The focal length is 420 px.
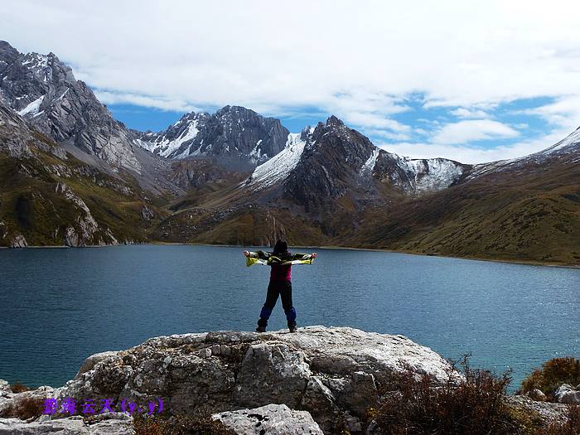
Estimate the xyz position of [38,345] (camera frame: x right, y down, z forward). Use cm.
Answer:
(-3189, 1618, 5288)

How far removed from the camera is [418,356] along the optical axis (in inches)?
565

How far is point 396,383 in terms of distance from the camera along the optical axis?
41.1 ft

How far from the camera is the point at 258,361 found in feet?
43.9

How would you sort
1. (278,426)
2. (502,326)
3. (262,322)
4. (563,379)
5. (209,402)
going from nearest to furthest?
1. (278,426)
2. (209,402)
3. (262,322)
4. (563,379)
5. (502,326)

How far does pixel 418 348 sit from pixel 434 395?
4903 millimetres

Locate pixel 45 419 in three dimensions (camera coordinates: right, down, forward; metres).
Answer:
(-7.77, 6.44, 13.27)

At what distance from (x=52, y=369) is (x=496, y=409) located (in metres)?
46.6

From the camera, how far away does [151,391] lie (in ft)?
43.7

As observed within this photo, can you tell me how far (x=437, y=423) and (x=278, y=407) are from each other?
4058 mm

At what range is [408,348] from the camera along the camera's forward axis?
1533 cm

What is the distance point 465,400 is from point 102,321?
66.8 metres

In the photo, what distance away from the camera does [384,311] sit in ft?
259

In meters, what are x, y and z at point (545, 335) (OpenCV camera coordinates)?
(37.49, 17.38, 61.16)

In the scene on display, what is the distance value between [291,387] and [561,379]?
85.6 ft

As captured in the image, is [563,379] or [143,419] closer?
[143,419]

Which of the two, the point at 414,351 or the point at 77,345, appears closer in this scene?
the point at 414,351

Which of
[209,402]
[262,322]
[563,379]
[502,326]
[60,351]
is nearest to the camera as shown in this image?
[209,402]

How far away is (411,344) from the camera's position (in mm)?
16312

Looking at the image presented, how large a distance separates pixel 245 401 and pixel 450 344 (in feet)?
167

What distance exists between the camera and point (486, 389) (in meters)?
10.9

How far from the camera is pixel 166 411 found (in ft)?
42.8
